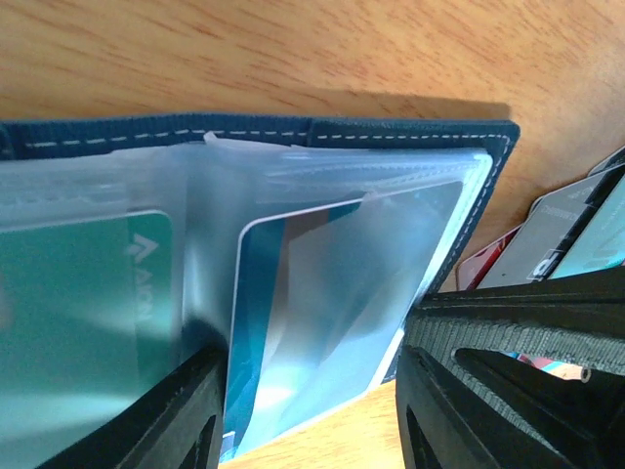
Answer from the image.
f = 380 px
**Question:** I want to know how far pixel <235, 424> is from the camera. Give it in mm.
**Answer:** 98 mm

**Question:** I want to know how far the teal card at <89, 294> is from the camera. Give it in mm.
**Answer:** 67 mm

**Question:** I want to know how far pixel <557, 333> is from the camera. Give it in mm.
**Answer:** 87 mm

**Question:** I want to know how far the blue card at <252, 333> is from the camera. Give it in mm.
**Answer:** 81 mm

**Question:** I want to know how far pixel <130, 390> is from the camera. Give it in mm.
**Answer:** 84 mm

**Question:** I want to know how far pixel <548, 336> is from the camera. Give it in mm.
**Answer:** 88 mm

